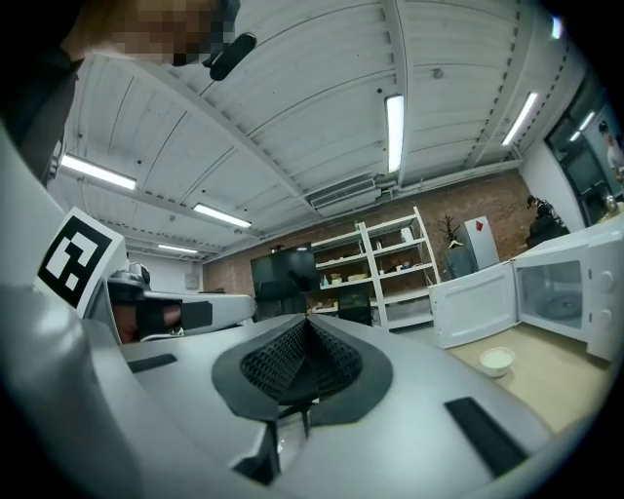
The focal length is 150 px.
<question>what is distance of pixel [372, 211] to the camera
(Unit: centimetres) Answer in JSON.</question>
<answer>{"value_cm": 315}</answer>
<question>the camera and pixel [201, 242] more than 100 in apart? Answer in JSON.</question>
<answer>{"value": true}</answer>
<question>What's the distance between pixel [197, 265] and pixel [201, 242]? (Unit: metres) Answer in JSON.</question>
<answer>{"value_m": 1.90}</answer>
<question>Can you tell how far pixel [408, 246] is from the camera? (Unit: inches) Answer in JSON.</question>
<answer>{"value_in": 90}</answer>
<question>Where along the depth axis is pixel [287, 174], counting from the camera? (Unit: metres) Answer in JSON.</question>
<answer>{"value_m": 2.35}</answer>
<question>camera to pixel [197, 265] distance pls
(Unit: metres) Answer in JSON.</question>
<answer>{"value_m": 5.44}</answer>
